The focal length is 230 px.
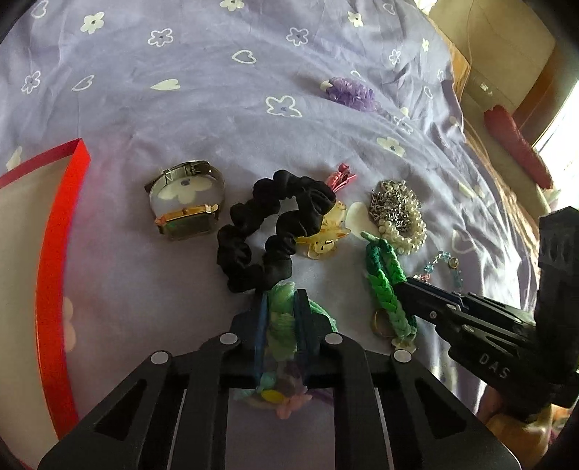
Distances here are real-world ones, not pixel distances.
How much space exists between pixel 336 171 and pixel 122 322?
0.205 metres

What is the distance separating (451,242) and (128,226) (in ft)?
0.990

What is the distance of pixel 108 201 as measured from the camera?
0.432 feet

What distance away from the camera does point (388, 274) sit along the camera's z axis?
6.20 inches

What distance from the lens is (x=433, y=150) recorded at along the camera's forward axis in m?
0.330

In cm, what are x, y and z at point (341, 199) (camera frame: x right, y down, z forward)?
(4.4, -3.0, 18.9)

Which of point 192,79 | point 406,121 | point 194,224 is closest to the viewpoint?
point 194,224

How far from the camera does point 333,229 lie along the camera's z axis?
146mm

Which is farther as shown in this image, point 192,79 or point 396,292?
point 192,79

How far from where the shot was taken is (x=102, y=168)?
0.141 metres

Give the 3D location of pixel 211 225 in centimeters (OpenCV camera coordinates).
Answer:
(-5.1, -0.6, 14.3)

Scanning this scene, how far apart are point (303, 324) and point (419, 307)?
0.299ft

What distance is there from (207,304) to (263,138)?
149 mm

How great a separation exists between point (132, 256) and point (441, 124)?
0.729 metres

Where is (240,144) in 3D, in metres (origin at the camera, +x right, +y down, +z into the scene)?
(-0.041, -0.079, 0.183)

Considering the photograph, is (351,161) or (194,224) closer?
(194,224)

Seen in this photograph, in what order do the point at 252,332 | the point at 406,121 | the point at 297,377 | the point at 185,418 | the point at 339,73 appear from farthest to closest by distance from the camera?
the point at 406,121
the point at 339,73
the point at 297,377
the point at 252,332
the point at 185,418

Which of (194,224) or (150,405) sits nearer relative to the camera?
(150,405)

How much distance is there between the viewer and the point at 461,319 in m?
0.096

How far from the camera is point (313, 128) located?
22.1 centimetres

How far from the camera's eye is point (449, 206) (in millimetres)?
233

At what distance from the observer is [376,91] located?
38.5 centimetres
